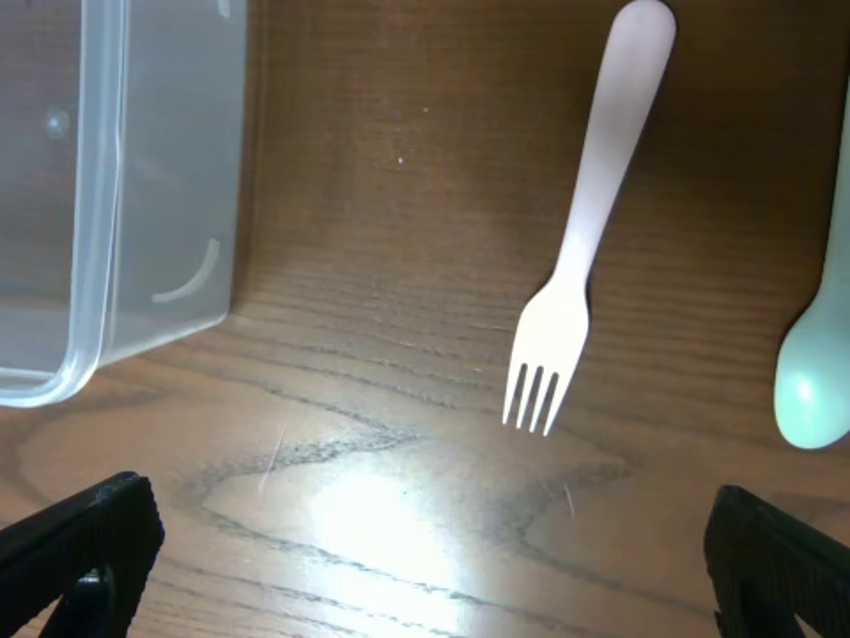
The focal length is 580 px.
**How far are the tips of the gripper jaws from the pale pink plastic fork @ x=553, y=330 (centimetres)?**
13.7 centimetres

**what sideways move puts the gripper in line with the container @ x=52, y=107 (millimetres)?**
158 millimetres to the left

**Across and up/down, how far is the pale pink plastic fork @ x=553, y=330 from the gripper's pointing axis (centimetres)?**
4.9 centimetres to the right / 2.4 centimetres down

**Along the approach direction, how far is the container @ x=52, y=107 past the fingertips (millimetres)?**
183 millimetres

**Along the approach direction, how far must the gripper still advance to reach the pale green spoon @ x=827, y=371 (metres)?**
0.103 metres

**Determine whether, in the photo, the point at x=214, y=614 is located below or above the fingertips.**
below

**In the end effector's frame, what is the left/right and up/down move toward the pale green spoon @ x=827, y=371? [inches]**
5.6 inches to the right / 1.1 inches down

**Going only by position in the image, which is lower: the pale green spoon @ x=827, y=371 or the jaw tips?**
the jaw tips

